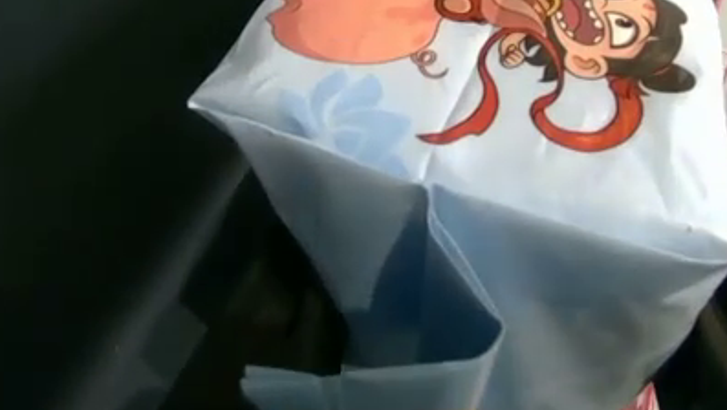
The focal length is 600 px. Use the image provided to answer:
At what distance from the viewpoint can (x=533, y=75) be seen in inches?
3.03

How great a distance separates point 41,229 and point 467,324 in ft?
0.580

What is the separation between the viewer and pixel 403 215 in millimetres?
73

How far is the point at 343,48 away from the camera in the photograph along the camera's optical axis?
0.271ft

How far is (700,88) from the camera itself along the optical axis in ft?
0.239

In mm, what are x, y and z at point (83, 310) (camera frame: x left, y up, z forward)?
(85, -32, 195)

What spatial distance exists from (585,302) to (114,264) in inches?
6.74

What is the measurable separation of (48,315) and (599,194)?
179 mm

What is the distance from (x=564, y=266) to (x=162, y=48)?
22.5cm

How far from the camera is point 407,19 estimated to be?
0.085 m

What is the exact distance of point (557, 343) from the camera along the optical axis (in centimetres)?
7.8

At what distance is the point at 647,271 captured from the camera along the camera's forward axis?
0.065 metres

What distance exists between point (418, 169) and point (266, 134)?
20 mm

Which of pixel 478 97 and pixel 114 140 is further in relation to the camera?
pixel 114 140

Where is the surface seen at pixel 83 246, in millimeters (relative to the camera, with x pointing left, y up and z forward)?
(90, -13, 206)

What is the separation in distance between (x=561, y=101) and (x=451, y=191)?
0.020 meters

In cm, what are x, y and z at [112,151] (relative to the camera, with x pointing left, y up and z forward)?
(9.0, 2.0, 22.6)

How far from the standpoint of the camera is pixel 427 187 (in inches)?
2.73

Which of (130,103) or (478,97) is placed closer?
(478,97)

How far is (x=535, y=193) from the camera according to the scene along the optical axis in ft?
0.223
